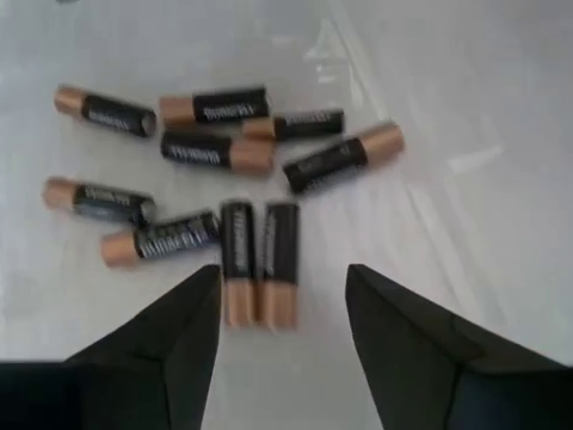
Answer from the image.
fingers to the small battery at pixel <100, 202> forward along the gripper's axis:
5.9 cm
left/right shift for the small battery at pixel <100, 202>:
Left: 7.4 cm
